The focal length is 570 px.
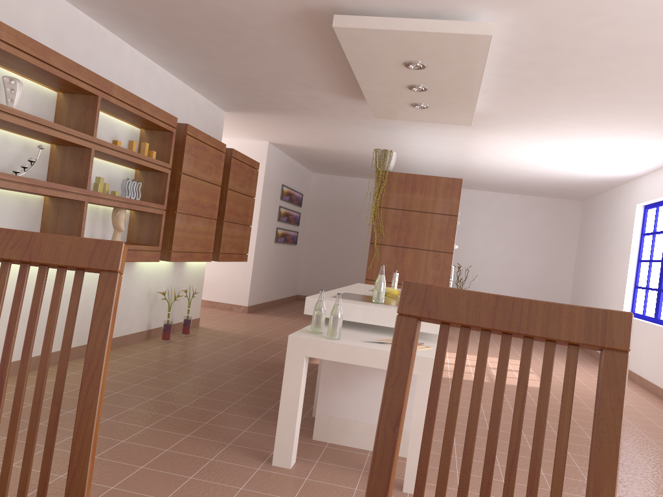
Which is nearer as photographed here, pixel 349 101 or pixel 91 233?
pixel 91 233

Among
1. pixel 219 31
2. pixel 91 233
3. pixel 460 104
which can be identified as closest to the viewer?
pixel 219 31

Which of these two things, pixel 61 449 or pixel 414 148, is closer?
pixel 61 449

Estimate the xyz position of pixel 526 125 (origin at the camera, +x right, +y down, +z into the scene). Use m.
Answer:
(1.88, -1.18, 5.52)

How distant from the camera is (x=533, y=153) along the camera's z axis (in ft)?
22.1

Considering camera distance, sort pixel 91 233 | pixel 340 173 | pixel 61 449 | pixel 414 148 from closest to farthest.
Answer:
1. pixel 61 449
2. pixel 91 233
3. pixel 414 148
4. pixel 340 173

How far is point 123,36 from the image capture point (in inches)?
173

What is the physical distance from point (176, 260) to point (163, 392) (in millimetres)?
1516

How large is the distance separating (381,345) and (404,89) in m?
2.29

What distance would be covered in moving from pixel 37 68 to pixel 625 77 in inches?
146

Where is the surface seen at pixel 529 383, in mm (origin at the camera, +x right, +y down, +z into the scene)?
(1977, 1349, 5740)

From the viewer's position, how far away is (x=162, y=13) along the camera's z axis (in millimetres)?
3819

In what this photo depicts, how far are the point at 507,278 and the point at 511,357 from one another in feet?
11.3

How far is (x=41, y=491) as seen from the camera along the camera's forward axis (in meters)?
0.96

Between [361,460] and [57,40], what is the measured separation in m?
3.25

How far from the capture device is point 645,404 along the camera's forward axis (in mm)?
5422

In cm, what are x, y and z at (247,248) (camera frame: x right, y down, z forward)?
(-101, 0, 684)

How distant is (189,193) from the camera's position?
513cm

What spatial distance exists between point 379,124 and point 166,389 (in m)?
3.71

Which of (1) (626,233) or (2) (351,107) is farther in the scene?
(1) (626,233)

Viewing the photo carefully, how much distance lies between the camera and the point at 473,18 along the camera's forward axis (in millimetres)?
3274

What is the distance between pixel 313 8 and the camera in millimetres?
3414

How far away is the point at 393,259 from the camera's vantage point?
20.4 feet
